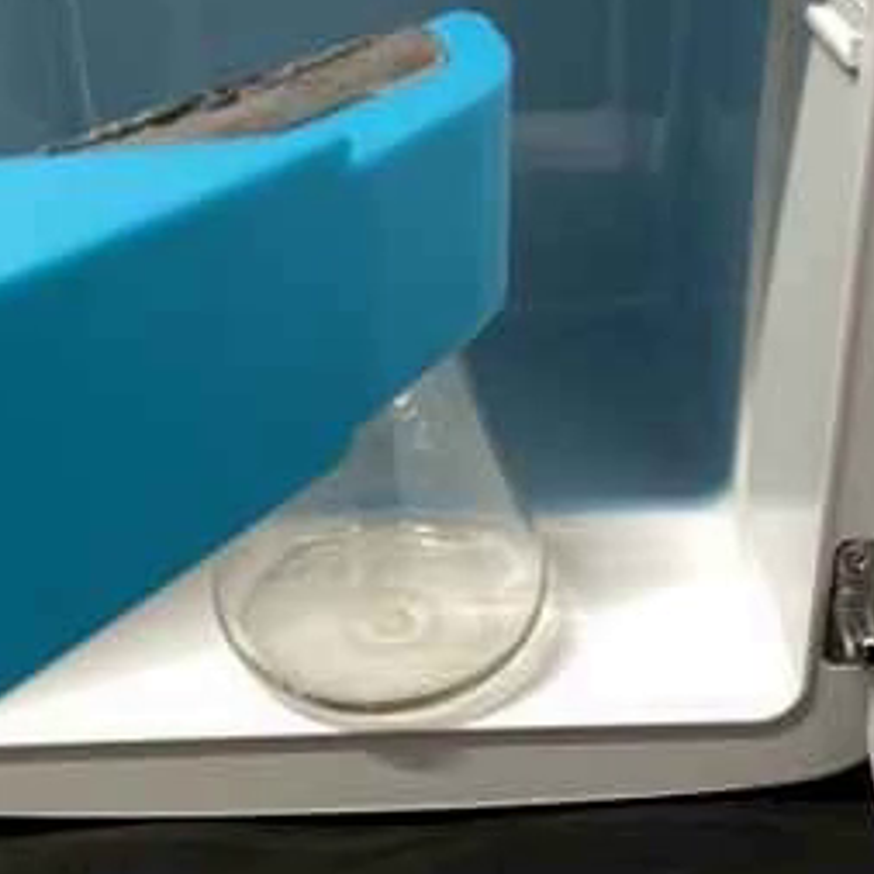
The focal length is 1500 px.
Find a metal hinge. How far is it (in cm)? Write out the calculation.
Location: (858, 640)
Edge pixels: (870, 540), (870, 668)
Apparent size = 668 - 540 = 128 px
True size ~ 2.8 cm
Distance = focal length * true size / apparent size = 1500 * 2.8 / 128 = 32.8 cm
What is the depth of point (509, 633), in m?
0.38
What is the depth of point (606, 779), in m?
0.36
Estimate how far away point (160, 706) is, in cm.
36.2
